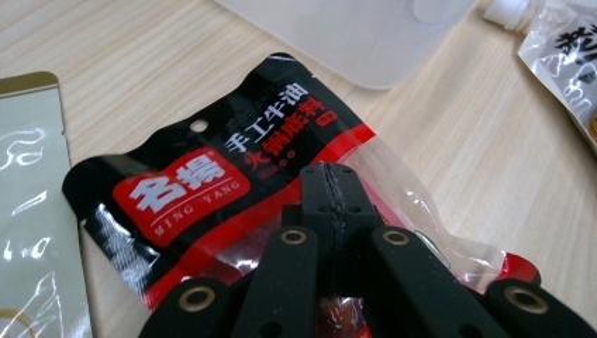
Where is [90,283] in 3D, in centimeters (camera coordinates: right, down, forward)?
(-7.8, 4.3, 11.4)

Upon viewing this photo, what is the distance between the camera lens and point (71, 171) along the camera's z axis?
123mm

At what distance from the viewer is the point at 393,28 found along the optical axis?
0.424ft

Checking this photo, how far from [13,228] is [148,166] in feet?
0.191

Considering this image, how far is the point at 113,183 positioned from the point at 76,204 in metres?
0.030

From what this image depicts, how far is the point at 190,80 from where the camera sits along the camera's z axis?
0.153 meters

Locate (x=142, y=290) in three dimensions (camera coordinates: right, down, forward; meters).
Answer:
(-0.047, 0.037, 0.091)

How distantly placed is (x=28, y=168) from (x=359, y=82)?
152mm

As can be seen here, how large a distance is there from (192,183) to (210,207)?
0.038ft

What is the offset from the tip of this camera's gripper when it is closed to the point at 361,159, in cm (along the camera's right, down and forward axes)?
(1.7, -1.1, 1.5)

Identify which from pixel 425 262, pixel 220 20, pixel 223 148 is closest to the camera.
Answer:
pixel 425 262

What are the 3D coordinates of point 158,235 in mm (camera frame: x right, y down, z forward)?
(-43, 21, 94)

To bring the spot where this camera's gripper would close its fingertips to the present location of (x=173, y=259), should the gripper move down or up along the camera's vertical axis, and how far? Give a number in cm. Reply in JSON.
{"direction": "down", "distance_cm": 2.0}

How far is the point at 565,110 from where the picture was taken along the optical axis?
0.554ft

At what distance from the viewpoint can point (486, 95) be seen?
0.550 feet

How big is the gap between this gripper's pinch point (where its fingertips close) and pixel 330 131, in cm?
2.5

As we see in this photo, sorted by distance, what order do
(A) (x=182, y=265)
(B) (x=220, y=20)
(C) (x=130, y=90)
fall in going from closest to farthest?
1. (A) (x=182, y=265)
2. (C) (x=130, y=90)
3. (B) (x=220, y=20)

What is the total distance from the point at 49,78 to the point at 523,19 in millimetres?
258

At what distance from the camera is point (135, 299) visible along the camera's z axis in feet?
0.360

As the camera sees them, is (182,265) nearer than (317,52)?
Yes

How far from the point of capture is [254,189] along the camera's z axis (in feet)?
0.365

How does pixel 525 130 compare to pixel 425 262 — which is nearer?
pixel 425 262

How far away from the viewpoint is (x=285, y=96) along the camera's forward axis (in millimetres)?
133

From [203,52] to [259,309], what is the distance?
0.145 meters

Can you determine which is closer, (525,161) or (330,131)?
(330,131)

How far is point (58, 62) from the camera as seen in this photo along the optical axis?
149 mm

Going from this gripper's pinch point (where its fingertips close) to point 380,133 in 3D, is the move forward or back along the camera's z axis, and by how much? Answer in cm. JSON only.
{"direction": "forward", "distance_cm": 3.8}
